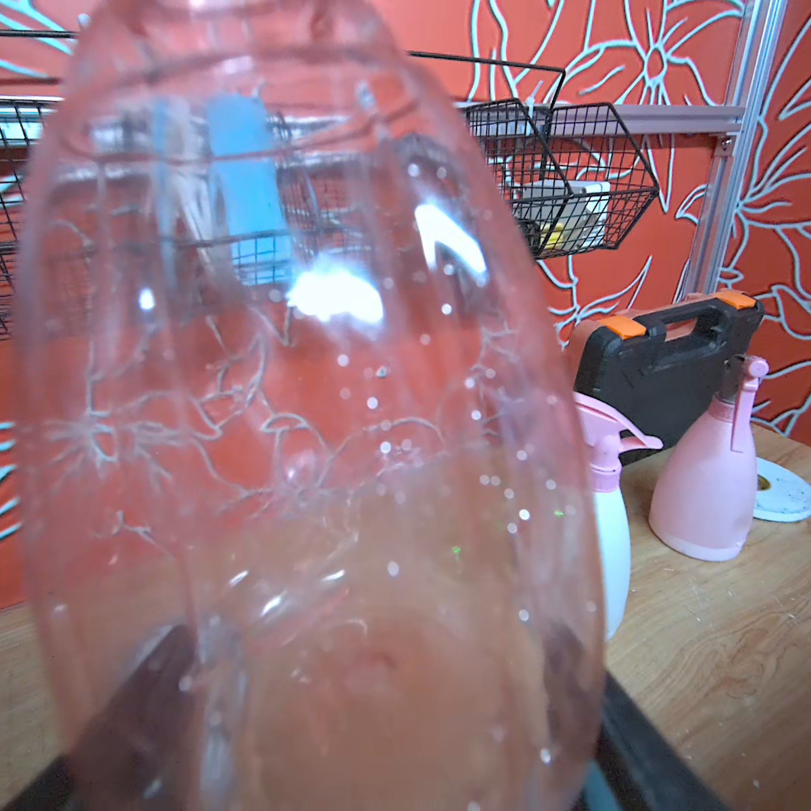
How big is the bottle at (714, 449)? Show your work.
Real size ≈ 18.4 cm
Opposite edges: (692, 556), (733, 358)
Size in the image = √((733 − 692)² + (556 − 358)²) = 202 px
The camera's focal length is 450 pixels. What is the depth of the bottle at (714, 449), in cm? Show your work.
Depth = focal length × real size / size in the image = 450 × 18.4 / 202 = 41.0 cm
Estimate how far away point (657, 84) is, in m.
0.59
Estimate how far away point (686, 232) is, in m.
0.73
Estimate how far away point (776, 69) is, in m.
0.62
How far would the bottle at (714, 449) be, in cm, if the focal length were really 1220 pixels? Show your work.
Depth = focal length × real size / size in the image = 1220 × 18.4 / 202 = 111.1 cm
